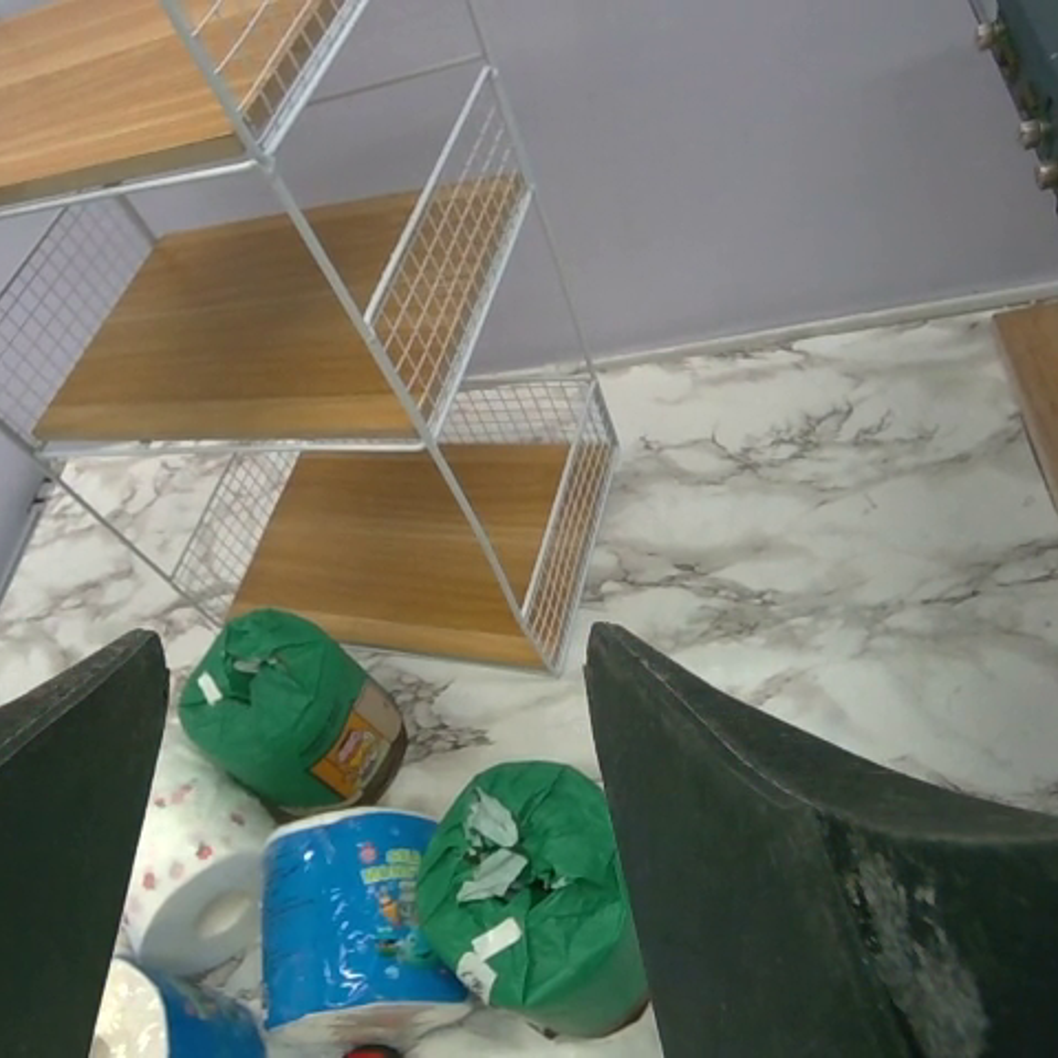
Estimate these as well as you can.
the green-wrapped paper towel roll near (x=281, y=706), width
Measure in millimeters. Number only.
101
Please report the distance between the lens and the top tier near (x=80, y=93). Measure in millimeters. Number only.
374
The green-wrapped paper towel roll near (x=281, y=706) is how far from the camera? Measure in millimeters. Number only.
514
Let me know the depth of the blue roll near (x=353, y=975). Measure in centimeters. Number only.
42.7
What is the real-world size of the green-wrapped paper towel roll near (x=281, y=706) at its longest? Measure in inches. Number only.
5.9
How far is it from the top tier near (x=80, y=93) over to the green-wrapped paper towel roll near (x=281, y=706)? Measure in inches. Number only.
13.1
